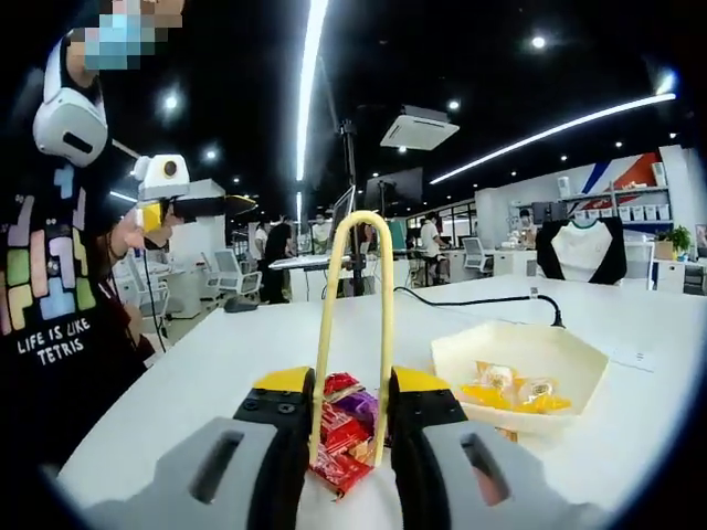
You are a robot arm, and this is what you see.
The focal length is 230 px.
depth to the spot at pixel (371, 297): 0.689 meters.
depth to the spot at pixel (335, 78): 2.047 meters.
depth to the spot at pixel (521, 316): 0.362 meters.
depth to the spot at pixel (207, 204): 0.271 meters.
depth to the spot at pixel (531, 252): 2.725 meters.
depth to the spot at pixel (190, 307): 2.789 meters.
